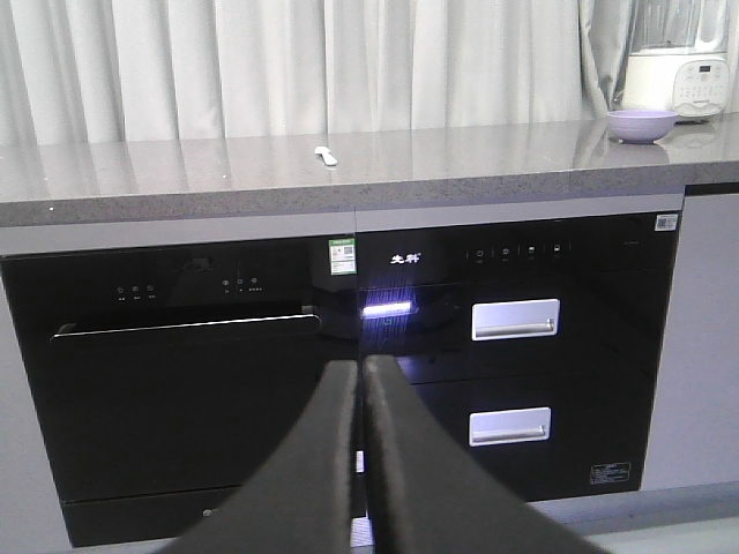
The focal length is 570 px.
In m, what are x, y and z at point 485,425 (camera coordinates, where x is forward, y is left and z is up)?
(1.162, -0.257, -0.340)

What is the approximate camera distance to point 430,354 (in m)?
1.09

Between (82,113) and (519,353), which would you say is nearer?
(519,353)

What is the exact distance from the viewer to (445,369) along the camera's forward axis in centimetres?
110.7

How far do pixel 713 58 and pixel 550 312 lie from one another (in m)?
0.80

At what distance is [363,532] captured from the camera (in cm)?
123.6

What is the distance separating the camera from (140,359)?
1.02 metres

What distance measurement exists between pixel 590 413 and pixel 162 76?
1.27 m

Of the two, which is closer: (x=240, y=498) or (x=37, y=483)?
(x=240, y=498)

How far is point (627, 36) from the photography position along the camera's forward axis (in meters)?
1.55

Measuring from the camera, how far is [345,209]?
97.3cm

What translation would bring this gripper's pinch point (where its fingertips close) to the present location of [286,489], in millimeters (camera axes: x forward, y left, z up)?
(-48, 9, 1)

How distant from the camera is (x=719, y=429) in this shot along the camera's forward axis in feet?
4.00

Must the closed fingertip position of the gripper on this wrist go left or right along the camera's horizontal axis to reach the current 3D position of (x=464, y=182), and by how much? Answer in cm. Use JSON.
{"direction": "right", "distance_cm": 18.0}

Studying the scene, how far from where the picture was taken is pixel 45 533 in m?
1.14

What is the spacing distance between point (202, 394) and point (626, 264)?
31.82 inches

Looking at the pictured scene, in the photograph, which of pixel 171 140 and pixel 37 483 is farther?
pixel 171 140

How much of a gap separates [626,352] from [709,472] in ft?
1.28

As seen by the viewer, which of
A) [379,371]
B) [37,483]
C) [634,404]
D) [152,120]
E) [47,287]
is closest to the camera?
[379,371]

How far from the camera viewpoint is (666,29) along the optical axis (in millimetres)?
1501

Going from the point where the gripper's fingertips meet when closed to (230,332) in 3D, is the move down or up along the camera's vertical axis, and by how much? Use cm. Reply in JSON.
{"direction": "down", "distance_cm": 10.6}

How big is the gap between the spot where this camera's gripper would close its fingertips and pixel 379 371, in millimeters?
7

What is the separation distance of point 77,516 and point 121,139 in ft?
3.00

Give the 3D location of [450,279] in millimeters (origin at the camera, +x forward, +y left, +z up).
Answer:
(1043, -169, -45)

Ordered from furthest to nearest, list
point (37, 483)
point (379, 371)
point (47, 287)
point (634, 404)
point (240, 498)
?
point (634, 404)
point (37, 483)
point (47, 287)
point (379, 371)
point (240, 498)

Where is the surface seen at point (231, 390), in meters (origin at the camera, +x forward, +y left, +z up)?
(1.067, 0.230, -0.249)

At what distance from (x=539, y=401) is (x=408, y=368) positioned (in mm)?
281
